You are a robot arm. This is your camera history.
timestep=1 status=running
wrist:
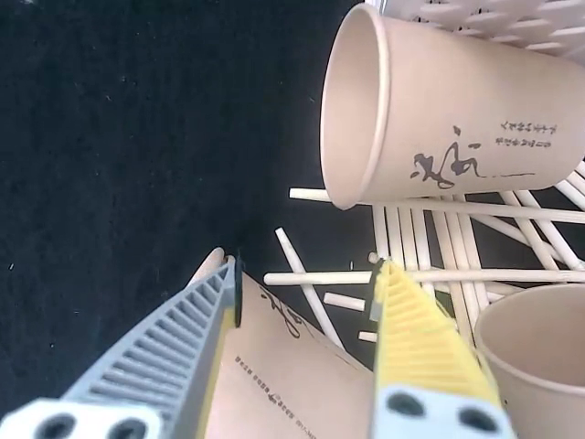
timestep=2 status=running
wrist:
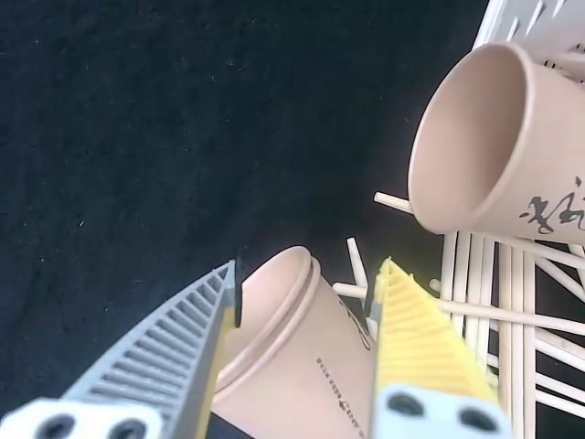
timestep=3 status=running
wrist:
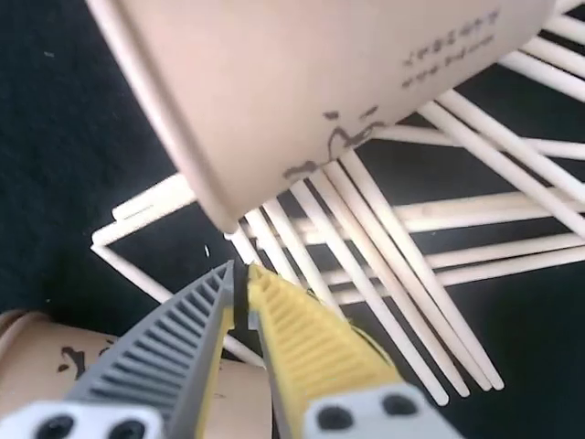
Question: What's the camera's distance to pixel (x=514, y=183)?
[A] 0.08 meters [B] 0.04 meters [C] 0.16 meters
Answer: C

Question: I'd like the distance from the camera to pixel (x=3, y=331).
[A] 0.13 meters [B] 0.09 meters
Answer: A

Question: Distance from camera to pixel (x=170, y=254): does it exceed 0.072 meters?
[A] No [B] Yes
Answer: B

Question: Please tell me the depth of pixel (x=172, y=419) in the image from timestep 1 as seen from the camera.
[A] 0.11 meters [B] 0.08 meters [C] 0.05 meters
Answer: B

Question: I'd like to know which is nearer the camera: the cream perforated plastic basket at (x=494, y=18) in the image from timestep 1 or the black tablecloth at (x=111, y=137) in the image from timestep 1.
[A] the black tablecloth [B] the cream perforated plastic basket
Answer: B

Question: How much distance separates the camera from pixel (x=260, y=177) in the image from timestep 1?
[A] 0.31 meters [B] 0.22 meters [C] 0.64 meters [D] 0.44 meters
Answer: B

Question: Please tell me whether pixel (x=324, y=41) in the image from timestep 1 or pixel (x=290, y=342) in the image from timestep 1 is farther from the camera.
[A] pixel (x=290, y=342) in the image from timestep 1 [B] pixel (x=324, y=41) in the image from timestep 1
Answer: B

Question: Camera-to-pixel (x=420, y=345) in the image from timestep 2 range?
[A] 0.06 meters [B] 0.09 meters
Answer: B

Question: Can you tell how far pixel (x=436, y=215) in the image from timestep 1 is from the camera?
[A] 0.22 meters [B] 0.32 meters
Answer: A

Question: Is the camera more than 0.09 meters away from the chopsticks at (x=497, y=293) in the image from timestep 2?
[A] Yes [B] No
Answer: A

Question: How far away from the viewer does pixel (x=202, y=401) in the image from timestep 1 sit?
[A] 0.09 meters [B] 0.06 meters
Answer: A

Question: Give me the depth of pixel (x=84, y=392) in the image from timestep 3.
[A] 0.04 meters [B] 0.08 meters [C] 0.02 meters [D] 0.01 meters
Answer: B

